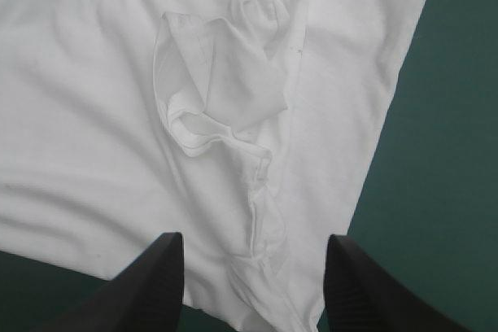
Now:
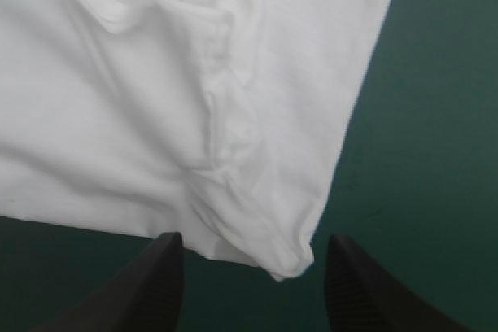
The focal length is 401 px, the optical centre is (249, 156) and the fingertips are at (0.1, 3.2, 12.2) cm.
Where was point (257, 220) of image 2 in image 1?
[280, 299]
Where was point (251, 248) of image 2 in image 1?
[275, 320]
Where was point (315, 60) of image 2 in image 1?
[324, 183]
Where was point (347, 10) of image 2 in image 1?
[347, 151]
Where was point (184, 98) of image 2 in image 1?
[234, 204]
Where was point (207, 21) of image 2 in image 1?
[254, 156]
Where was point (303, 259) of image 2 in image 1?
out of view
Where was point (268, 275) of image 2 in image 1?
out of view
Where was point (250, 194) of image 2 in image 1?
[276, 279]
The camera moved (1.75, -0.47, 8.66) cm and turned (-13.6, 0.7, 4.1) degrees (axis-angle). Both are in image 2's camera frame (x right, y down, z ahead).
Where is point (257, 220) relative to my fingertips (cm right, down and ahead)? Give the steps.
Match in image 1: (280, 299)
Lens distortion: small
With the camera's turn undone = (280, 299) rotated by (13.6, -0.7, -4.1) degrees = (280, 196)
Shift in y = 196 - 220 = -24 px
Pixels from centre = 196 - 156 = 40 px
Depth = (focal length × move down - pixels from centre × move ahead) / shift = (401 × (-0.47) - 40 × 8.66) / (-24) = (-188.47 - 346.4) / (-24) = -534.87 / (-24) = 22.3 cm
Right of the camera = (x - centre x) × depth / focal length = (257 - 249) × 22.3 / 401 = 0.4 cm
Down from the camera = (y - centre y) × depth / focal length = (220 - 156) × 22.3 / 401 = 3.6 cm
Offset = (right, down, depth) - fingertips = (0.4, 3.6, 22.3) - (0.1, 3.2, 12.2) = (0.3, 0.4, 10.1) cm
Would closing now pinch that exact spot? no
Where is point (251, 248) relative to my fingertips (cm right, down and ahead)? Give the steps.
Match in image 1: (275, 320)
Lens distortion: small
With the camera's turn undone = (275, 320) rotated by (13.6, -0.7, -4.1) degrees = (276, 215)
Shift in y = 215 - 248 = -33 px
Pixels from centre = 215 - 156 = 59 px
Depth = (focal length × move down - pixels from centre × move ahead) / shift = (401 × (-0.47) - 59 × 8.66) / (-33) = (-188.47 - 510.94) / (-33) = -699.41 / (-33) = 21.2 cm
Right of the camera = (x - centre x) × depth / focal length = (251 - 249) × 21.2 / 401 = 0.1 cm
Down from the camera = (y - centre y) × depth / focal length = (248 - 156) × 21.2 / 401 = 4.9 cm
Offset = (right, down, depth) - fingertips = (0.1, 4.9, 21.2) - (0.1, 3.2, 12.2) = (0.0, 1.7, 9.0) cm
Would closing now pinch that exact spot? no
